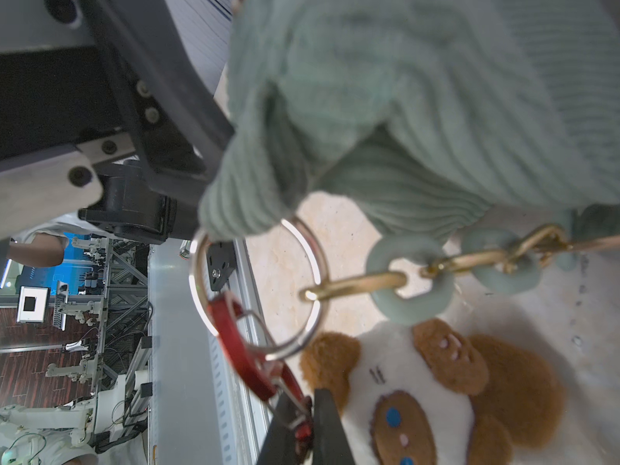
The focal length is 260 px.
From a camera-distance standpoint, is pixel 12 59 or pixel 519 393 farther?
pixel 519 393

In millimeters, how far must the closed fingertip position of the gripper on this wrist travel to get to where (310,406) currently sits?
15

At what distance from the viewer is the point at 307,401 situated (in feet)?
0.256

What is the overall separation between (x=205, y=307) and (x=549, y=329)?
0.131 metres

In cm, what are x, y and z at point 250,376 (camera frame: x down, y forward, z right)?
(3.4, 6.3, -1.5)

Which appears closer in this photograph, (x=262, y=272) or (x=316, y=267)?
(x=316, y=267)

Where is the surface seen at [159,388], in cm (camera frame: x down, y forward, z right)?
(34.7, 59.2, -35.9)

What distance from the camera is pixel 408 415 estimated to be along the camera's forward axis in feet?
0.287

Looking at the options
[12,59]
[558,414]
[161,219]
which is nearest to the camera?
[12,59]

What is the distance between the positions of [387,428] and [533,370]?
6.2 cm

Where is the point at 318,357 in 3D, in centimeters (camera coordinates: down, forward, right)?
(4.3, 9.5, 0.3)

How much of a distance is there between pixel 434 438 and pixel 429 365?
0.070 feet

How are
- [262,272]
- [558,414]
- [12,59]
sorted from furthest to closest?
[262,272] > [558,414] > [12,59]

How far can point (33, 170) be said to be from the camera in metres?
0.077

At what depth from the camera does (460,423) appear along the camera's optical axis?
3.55 inches

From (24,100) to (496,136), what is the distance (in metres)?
0.120

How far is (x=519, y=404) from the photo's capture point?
0.320 ft

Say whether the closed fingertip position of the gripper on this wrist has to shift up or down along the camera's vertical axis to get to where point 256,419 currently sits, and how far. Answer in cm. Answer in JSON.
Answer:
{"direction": "down", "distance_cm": 12.4}

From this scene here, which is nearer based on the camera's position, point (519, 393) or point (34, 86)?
point (34, 86)

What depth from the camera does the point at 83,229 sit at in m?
0.307

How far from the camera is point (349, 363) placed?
96 mm

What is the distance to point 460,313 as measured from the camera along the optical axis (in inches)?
5.17

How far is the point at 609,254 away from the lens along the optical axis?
0.098 m

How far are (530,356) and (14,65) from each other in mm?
190

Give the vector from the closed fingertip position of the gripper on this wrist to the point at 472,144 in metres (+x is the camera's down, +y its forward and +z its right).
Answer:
(-0.071, -0.040, 0.034)

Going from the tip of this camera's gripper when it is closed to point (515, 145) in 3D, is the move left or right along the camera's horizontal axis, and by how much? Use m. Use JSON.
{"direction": "right", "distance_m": 0.042}

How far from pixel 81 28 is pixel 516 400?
18.6 centimetres
